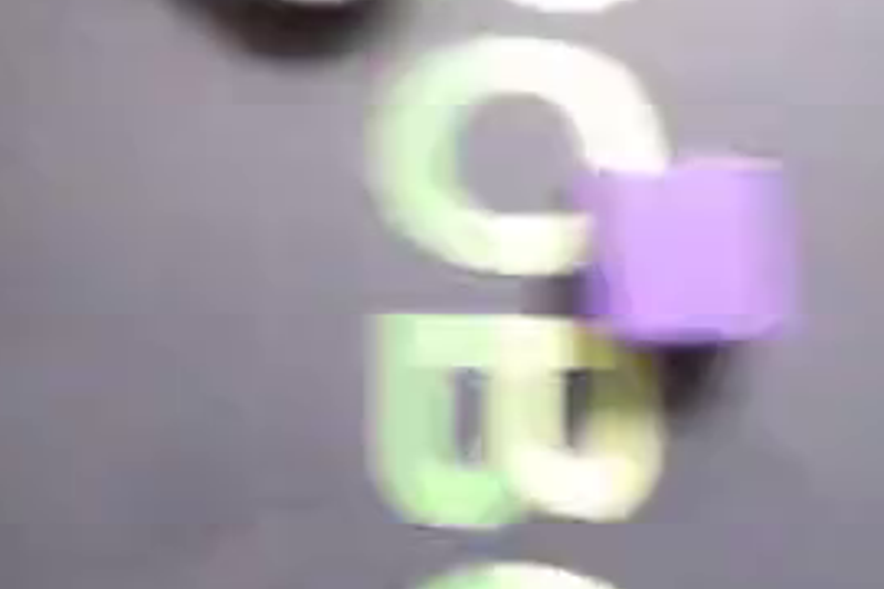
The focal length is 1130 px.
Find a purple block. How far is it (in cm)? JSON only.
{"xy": [692, 266], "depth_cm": 14.5}
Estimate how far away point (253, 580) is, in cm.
16.0
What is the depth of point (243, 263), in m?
0.157
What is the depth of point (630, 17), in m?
0.164
